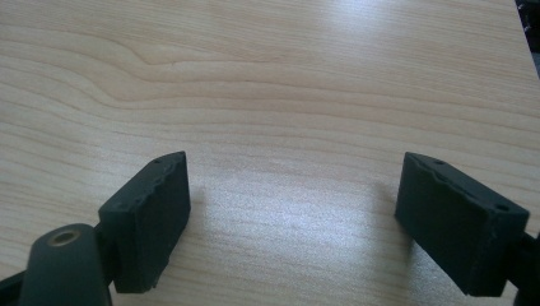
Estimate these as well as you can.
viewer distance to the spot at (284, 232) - 10 cm
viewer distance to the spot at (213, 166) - 11 cm
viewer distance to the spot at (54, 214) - 10 cm
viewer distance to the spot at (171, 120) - 13 cm
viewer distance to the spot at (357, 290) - 9 cm
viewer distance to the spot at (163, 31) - 15 cm
